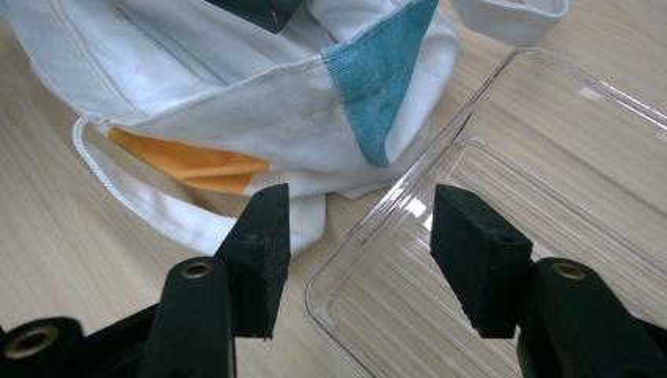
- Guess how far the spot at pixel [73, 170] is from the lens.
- 8.8 inches.
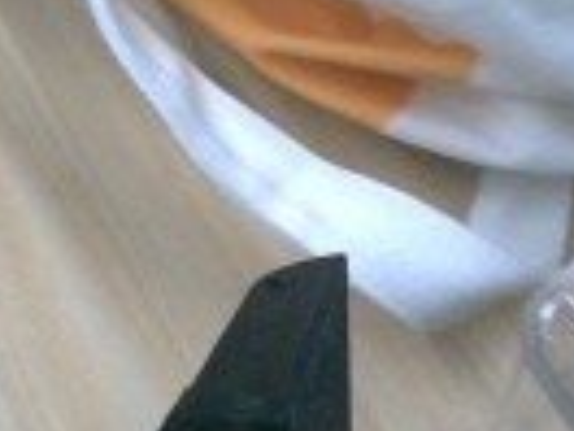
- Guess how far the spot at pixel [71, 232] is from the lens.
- 9.1 inches.
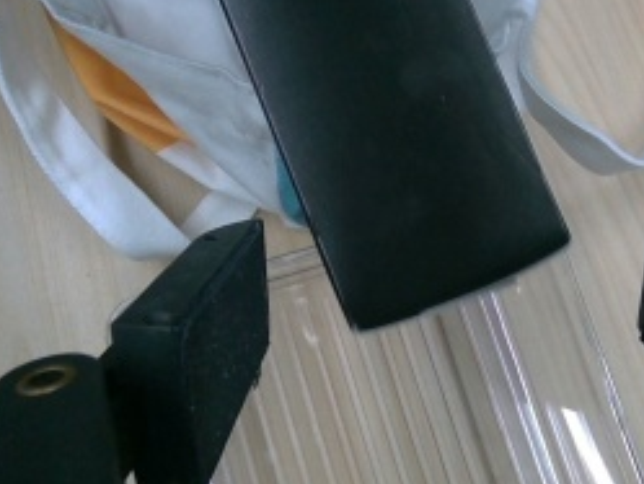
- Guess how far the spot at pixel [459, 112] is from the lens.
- 4.2 inches.
